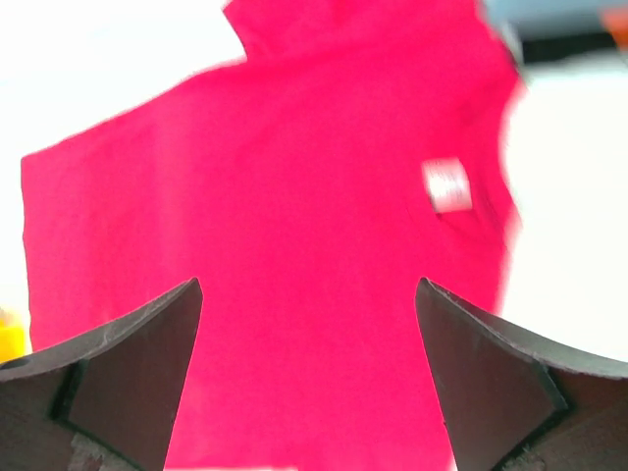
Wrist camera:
the neck tag at x=447, y=185 depth (meters): 0.304
camera-nearest of point x=326, y=274 and point x=206, y=300: point x=326, y=274
measured depth of point x=160, y=255 (meters): 0.442
farther item, point x=499, y=108 vs point x=27, y=367: point x=499, y=108
further back: point x=573, y=444 or point x=590, y=229: point x=590, y=229
line length the neck tag at x=447, y=185 to point x=160, y=255 (meters): 0.321
measured distance point x=499, y=108 to point x=573, y=444 (meters): 0.285
